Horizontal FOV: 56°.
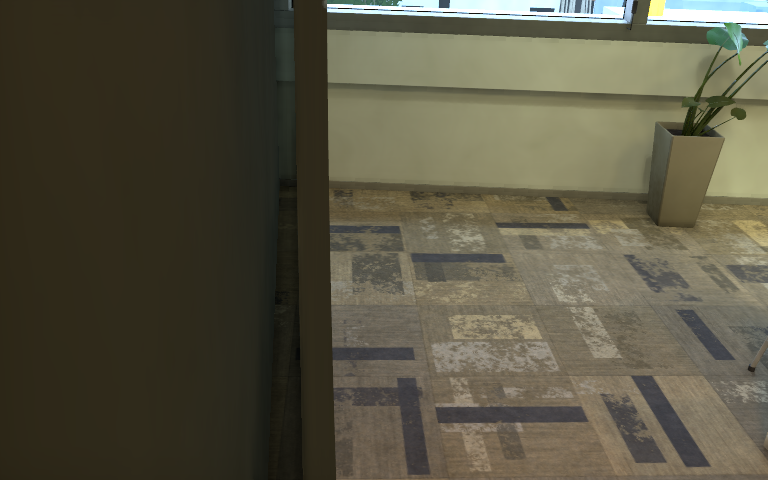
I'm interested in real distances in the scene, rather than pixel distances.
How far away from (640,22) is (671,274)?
4.356 feet

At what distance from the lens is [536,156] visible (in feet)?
13.45

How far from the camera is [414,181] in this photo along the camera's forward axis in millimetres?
4183

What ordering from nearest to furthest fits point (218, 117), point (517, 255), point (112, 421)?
1. point (112, 421)
2. point (218, 117)
3. point (517, 255)

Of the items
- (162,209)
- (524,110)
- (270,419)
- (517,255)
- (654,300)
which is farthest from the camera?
(524,110)

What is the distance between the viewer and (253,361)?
1.54 metres

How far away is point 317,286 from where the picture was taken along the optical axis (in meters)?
0.03

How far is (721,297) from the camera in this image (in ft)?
10.36

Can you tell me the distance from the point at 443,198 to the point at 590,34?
3.833 ft

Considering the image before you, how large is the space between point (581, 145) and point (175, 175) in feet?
12.25

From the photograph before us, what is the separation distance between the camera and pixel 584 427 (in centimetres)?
233.4

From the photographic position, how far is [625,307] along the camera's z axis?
3.05 meters

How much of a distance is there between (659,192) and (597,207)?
0.37m

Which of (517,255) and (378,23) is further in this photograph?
(378,23)

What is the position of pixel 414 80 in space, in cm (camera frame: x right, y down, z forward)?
(16.4, -85.6, 386.6)

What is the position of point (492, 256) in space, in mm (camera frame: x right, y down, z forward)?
(520, 79, 3454)

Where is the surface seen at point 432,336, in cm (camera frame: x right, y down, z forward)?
(18.8, 37.4, 279.6)

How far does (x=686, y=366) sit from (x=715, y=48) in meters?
1.92

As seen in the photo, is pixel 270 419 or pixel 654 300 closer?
pixel 270 419

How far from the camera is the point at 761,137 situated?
13.188ft

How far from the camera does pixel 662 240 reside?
3.69 metres

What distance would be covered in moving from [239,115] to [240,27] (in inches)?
7.42

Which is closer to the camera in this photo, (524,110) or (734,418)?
(734,418)
